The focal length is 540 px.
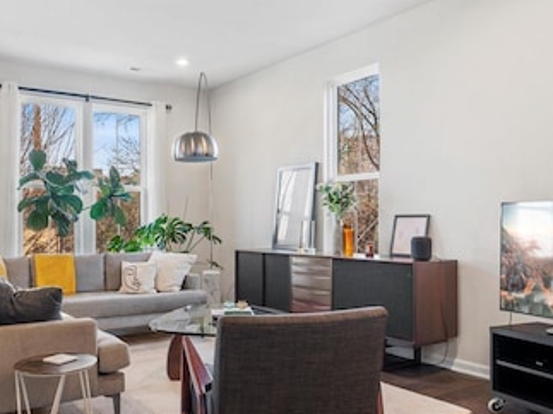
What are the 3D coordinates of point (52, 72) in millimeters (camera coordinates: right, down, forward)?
(-2669, -1591, 6304)

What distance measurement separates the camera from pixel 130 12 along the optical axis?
15.3 feet

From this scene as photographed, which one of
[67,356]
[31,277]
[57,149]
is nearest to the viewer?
[67,356]

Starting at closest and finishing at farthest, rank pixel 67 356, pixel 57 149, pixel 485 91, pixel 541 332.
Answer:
pixel 67 356 → pixel 541 332 → pixel 485 91 → pixel 57 149

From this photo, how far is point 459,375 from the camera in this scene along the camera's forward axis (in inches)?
168

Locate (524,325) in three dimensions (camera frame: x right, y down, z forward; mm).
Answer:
(1557, 757, 3562)

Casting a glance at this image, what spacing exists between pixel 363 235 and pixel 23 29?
3779mm

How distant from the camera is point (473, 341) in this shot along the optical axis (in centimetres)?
430

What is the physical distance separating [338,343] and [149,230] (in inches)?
194

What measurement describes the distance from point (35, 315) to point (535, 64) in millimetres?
3635

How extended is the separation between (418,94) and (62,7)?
3.11 metres

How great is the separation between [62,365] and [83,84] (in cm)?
484

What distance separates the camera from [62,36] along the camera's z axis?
206 inches

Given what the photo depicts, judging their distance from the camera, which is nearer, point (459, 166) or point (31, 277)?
point (459, 166)

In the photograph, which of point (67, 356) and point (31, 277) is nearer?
point (67, 356)

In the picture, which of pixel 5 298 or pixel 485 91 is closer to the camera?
pixel 5 298

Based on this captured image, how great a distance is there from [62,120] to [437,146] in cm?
436

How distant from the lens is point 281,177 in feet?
20.3

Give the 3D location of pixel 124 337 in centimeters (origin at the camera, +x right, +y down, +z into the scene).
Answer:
(-156, 133, 539)

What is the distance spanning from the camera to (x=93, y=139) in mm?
6586

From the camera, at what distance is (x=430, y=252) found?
4330mm

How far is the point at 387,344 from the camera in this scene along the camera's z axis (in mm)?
4499

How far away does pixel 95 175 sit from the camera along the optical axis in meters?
6.52
